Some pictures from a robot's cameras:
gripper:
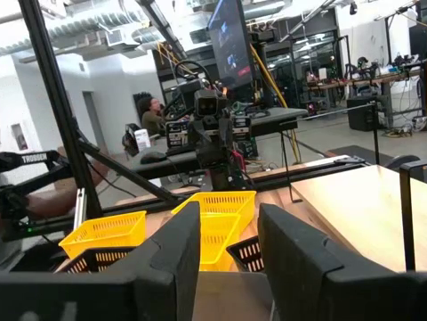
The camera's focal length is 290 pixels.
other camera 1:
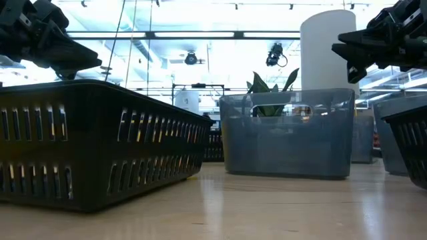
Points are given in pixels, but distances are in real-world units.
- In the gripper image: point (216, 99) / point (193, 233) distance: 55.7 centimeters
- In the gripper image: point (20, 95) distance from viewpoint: 405.3 centimeters
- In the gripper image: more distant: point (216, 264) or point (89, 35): point (89, 35)
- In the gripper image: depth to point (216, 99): 61.6 centimeters
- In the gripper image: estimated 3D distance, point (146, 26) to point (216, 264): 469.2 centimeters
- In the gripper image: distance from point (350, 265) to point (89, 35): 500.1 centimeters
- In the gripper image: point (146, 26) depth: 441.0 centimeters
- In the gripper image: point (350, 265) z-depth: 6.1 centimeters
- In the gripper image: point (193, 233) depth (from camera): 8.0 centimeters
